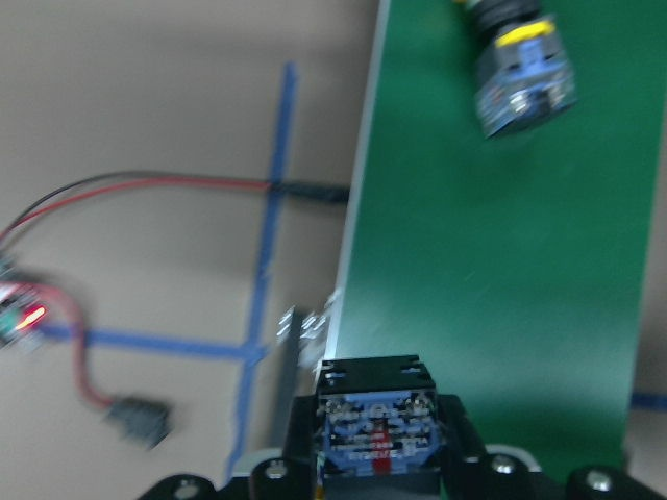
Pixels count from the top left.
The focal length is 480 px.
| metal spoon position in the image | no metal spoon visible |
| the held button depth (from camera) | 14 cm |
| direct distance the spot at column 386, row 215–the spot at column 351, row 457 | 15 cm |
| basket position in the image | not in this picture |
